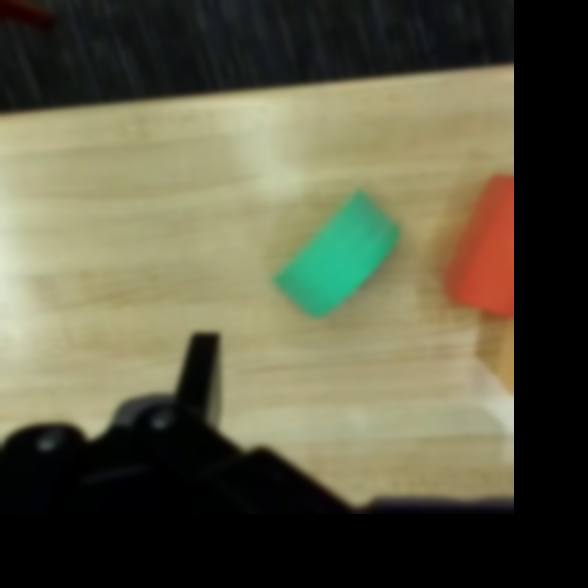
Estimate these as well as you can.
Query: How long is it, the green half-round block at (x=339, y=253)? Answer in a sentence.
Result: The maximum extent of the green half-round block at (x=339, y=253) is roughly 77 mm.
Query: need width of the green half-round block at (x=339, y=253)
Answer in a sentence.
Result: A grasp on the green half-round block at (x=339, y=253) requires a jaw opening of about 39 mm.
